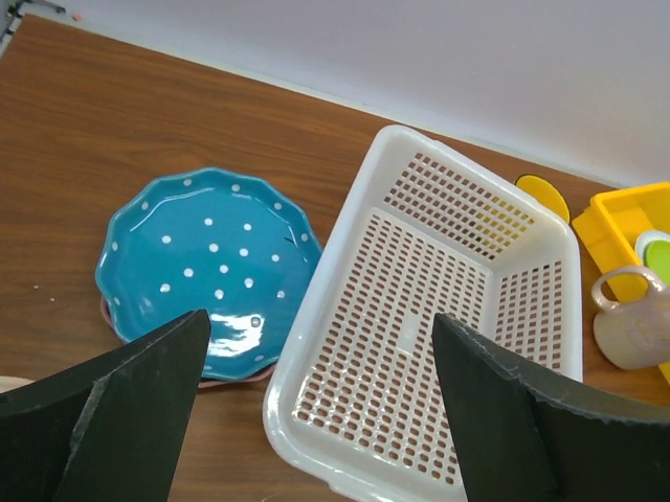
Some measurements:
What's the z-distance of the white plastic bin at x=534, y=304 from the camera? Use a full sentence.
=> The distance between the lens and the white plastic bin at x=534, y=304 is 44.9 cm.
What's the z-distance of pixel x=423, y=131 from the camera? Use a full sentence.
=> The distance between the lens and pixel x=423, y=131 is 62.4 cm.
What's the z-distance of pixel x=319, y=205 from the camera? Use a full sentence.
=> The distance between the lens and pixel x=319, y=205 is 48.4 cm.
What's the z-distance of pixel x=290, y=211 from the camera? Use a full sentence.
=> The distance between the lens and pixel x=290, y=211 is 41.3 cm.
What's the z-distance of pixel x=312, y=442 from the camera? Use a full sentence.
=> The distance between the lens and pixel x=312, y=442 is 34.9 cm.
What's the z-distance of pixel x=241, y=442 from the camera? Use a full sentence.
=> The distance between the lens and pixel x=241, y=442 is 34.3 cm.
